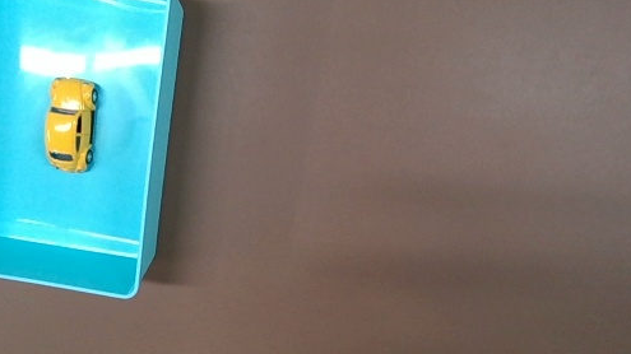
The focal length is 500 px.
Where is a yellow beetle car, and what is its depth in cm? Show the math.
Pixel: (70, 116)
Edges: (66, 171), (75, 77)
Span in the image = √((75 − 66)² + (171 − 77)²) = 94 px
True span ≈ 10.4 cm
Depth = focal length × true span ÷ span in the image = 500 × 10.4 ÷ 94 = 55.3 cm
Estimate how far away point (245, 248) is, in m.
0.600
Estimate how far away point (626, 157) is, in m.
0.573
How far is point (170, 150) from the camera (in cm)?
57.7
